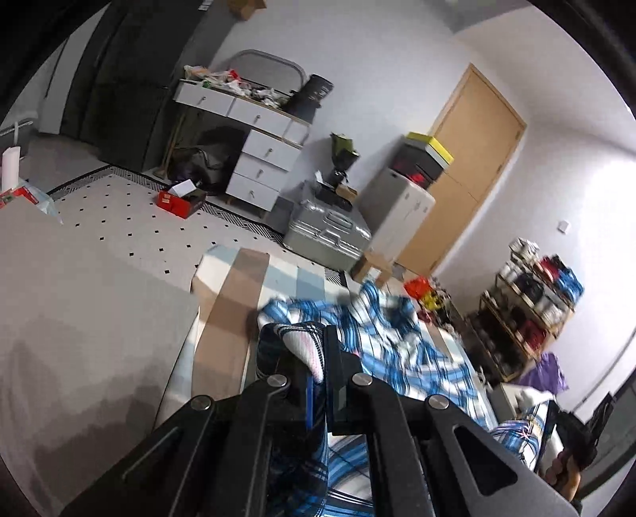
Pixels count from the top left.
### Depth estimate for the white drawer desk located at (254, 139), please. (in m) A rough figure will do. Number only. Not visible? Then just say "none".
1.3

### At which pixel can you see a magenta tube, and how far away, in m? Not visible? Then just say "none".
none

### what depth is the spot at (445, 94) at
(in m) A rough figure will do. Number only.
1.5

### In this picture, how far from the camera is the wooden door located at (469, 159)? (in m) A rough figure will do. Number only. Not visible? Then just say "none".
1.9

### What is the true 3D distance from the spot at (242, 121) to the spot at (231, 97)? (in m) A rough figure will do. Number only.
0.2

